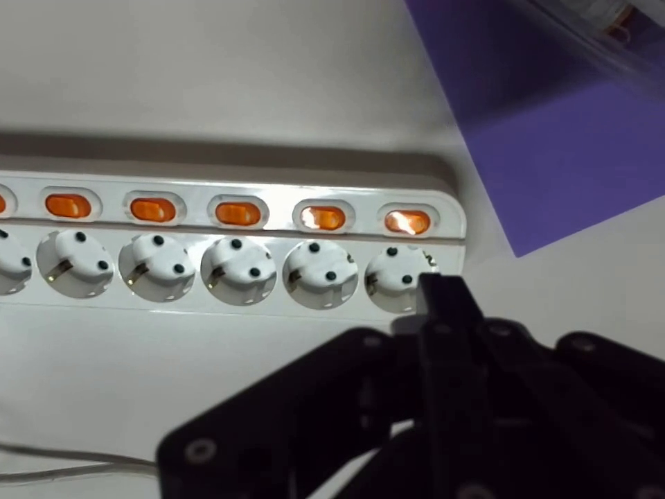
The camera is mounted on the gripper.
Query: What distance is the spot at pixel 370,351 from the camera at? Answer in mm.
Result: 116 millimetres.
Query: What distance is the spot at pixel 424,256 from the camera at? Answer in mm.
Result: 264 millimetres.
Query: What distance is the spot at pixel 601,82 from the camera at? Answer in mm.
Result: 252 millimetres.
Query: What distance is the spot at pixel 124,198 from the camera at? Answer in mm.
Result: 253 millimetres.
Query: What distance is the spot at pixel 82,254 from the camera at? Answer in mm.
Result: 281 millimetres.
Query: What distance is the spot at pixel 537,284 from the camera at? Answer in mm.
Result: 299 millimetres.
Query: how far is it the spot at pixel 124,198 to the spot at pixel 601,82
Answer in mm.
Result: 245 millimetres.
